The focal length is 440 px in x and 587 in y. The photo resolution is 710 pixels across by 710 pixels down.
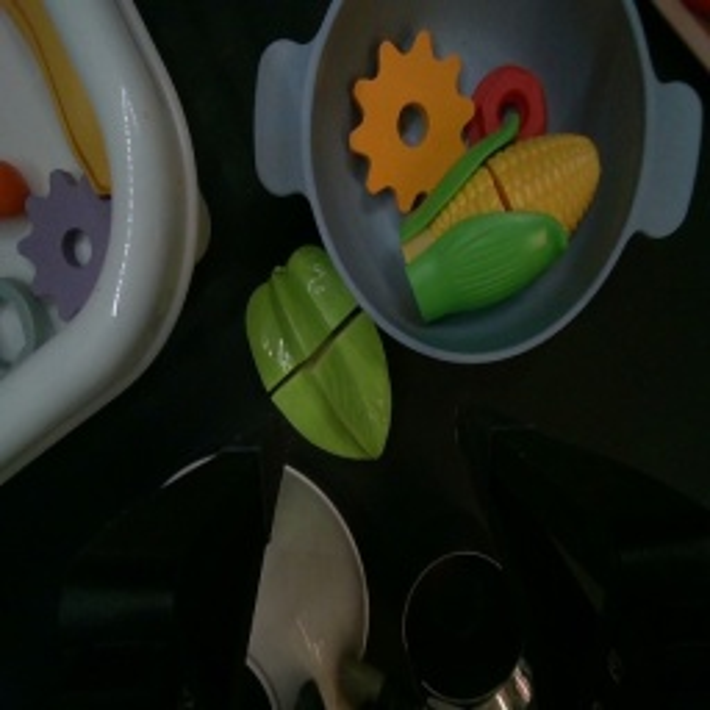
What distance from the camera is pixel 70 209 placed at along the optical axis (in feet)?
0.636

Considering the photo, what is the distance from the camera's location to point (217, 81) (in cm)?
19.8

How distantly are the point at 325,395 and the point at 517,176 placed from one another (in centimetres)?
10.1

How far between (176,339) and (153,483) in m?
0.059

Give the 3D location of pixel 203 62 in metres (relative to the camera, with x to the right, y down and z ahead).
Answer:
(-0.070, -0.102, 0.197)

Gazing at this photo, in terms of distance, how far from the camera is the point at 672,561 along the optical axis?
7.1 cm

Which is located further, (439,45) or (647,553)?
(439,45)

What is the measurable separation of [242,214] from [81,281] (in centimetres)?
7.7

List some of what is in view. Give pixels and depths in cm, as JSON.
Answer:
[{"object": "starfruit", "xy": [323, 353], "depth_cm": 18.3}, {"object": "orange gear", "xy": [417, 120], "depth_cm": 19.3}, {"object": "toy corn cob", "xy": [528, 187], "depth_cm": 16.6}, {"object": "grey bowl", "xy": [470, 170], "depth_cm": 16.9}, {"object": "white basket", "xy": [148, 250], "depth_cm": 10.0}]

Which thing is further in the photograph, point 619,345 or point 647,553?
point 619,345

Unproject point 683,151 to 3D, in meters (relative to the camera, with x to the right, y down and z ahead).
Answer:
(0.133, -0.063, 0.175)

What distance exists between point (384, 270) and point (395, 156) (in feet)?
0.122

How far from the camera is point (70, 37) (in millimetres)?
96

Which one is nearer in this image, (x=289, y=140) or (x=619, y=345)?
(x=289, y=140)

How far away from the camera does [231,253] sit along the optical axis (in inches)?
8.15

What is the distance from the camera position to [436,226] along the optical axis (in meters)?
0.175

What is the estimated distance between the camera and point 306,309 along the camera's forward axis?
7.10 inches

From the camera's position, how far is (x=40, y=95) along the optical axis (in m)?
0.196
